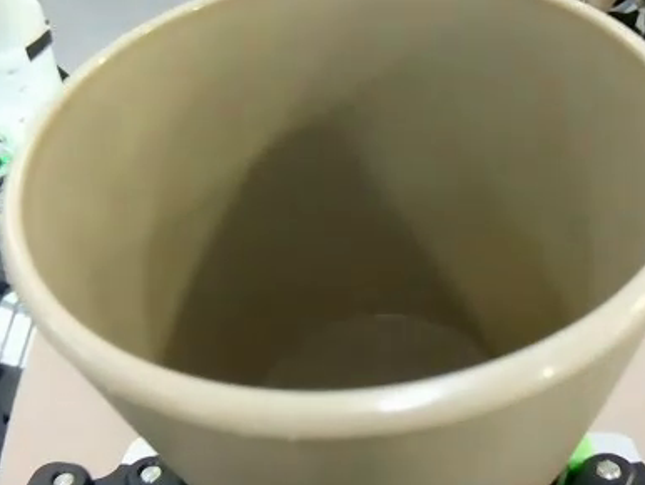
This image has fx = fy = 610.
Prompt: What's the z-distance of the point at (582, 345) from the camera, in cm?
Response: 5.0 cm

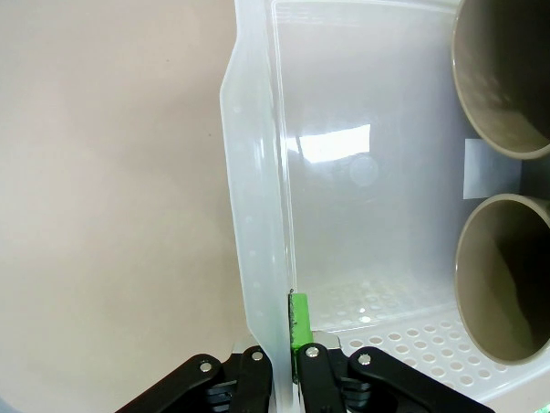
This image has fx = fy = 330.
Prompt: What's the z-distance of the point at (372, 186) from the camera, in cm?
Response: 18.6 cm

